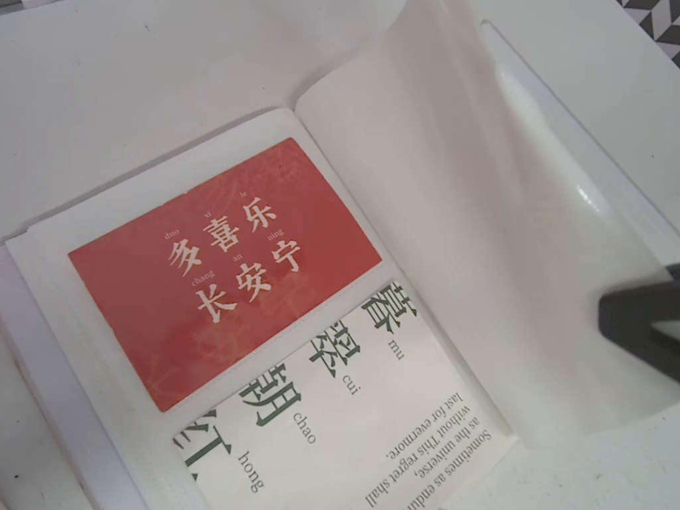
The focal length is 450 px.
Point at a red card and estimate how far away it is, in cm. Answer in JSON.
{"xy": [209, 273], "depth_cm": 26.2}
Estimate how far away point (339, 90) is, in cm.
33.5
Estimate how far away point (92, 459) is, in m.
0.22
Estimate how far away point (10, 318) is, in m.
0.24
